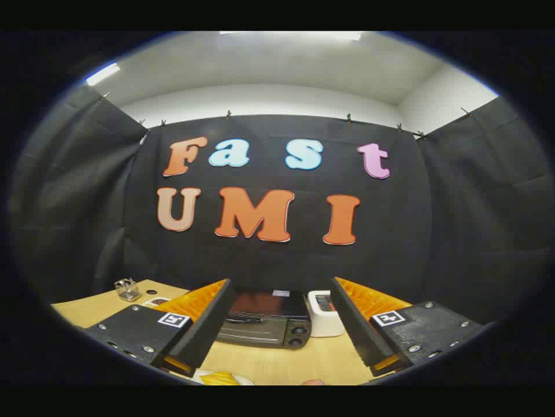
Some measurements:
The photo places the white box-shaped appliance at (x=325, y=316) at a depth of 47.1 centimetres.
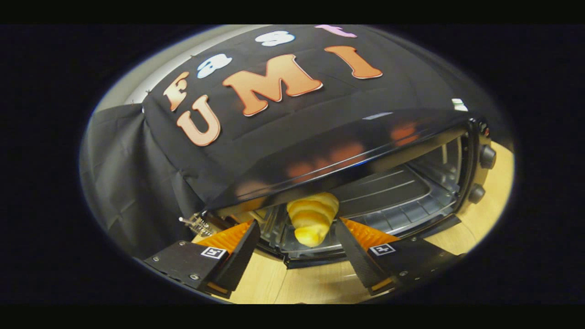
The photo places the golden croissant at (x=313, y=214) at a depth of 16.6 centimetres.
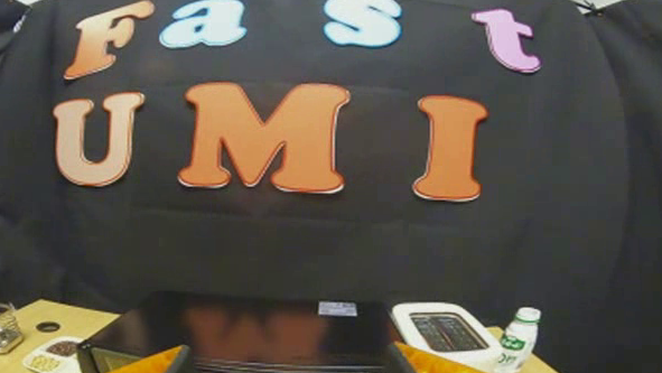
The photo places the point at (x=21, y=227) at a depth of 79.1 centimetres.
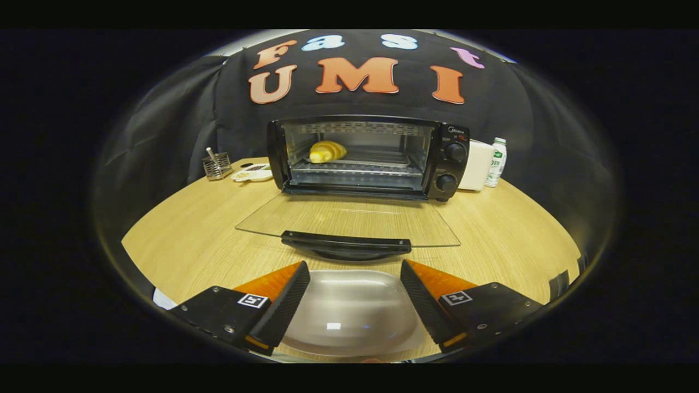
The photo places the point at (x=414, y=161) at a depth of 36.2 centimetres.
